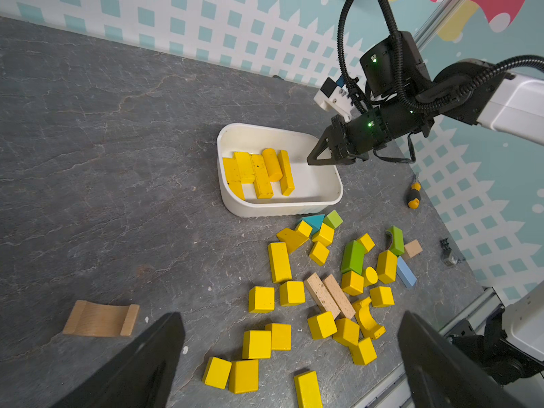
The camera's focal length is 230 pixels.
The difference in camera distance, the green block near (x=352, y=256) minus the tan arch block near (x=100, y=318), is 16.3 cm.
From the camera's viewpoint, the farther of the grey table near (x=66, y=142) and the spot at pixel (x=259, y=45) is the spot at pixel (x=259, y=45).
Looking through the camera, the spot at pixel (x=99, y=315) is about 27.1 cm away.
